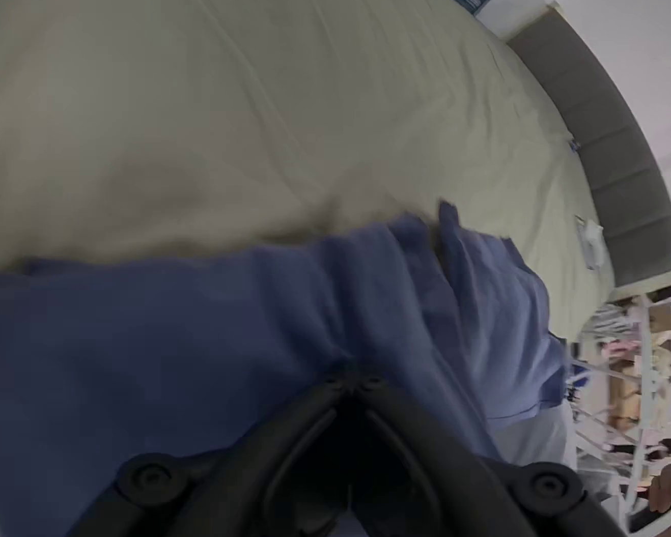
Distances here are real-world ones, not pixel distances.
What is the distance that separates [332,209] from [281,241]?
0.126 ft

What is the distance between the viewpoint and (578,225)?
485 millimetres

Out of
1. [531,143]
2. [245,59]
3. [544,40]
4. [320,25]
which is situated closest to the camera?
[245,59]

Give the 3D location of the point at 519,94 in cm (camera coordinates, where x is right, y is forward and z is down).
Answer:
(42.9, 49.9, -40.2)

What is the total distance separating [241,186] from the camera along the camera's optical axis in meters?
0.135

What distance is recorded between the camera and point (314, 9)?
8.02 inches

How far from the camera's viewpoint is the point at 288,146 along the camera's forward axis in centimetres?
15.5

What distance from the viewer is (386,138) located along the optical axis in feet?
0.658

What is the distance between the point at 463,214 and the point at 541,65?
1.110 m

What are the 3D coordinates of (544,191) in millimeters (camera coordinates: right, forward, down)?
(360, 397, -127)

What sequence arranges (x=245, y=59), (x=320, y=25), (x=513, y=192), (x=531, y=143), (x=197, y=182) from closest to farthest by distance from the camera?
(x=197, y=182) → (x=245, y=59) → (x=320, y=25) → (x=513, y=192) → (x=531, y=143)

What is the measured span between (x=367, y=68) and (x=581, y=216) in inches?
25.60

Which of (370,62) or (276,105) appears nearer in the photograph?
(276,105)

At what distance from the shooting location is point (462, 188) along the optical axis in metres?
0.240

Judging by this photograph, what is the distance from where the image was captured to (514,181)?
0.322 meters

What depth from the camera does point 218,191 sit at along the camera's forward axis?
0.129m

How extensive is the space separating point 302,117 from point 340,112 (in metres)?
0.033

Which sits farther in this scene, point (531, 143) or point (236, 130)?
point (531, 143)

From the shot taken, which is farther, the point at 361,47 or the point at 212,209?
the point at 361,47

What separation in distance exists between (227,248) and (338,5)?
0.976ft

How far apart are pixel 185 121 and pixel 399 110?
0.176m

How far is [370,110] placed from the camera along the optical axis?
200 millimetres

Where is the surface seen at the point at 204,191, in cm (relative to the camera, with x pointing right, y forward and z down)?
(-6.3, 12.5, -3.5)
